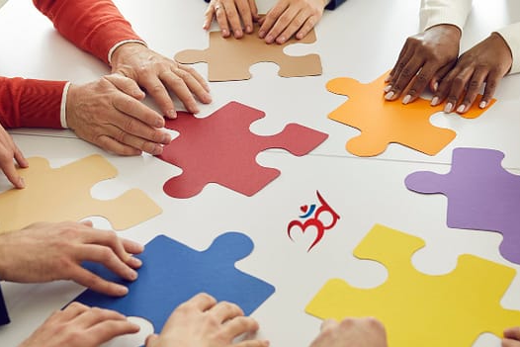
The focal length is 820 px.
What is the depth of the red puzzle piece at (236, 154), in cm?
145.2
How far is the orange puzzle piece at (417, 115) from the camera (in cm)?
150.1
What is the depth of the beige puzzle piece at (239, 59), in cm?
171.3
